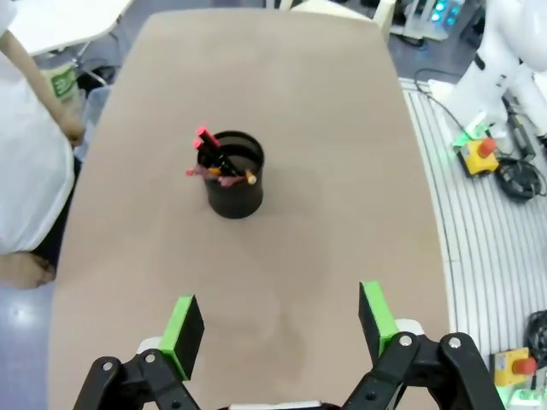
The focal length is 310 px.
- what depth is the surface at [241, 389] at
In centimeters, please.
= 35.2
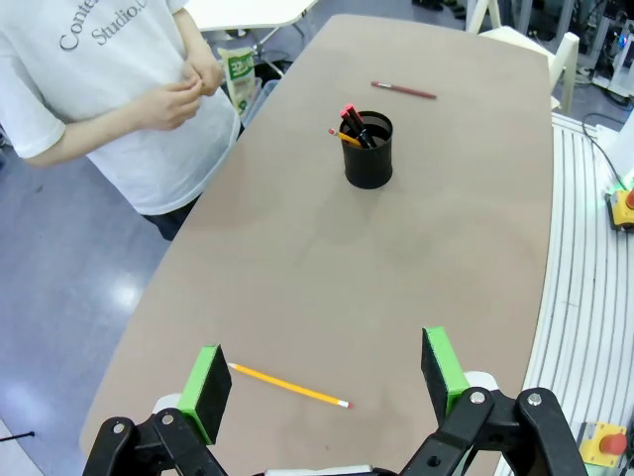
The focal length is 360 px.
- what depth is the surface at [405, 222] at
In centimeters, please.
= 55.3
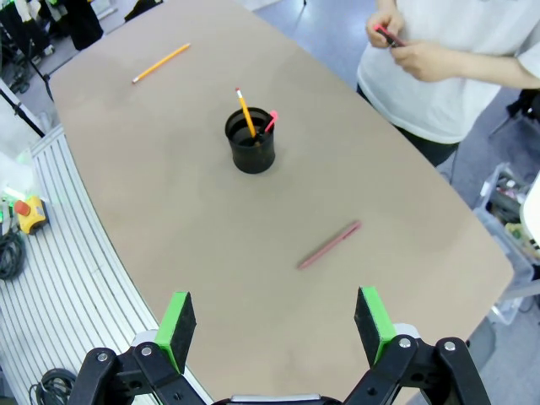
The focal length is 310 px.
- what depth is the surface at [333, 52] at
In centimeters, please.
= 193.0
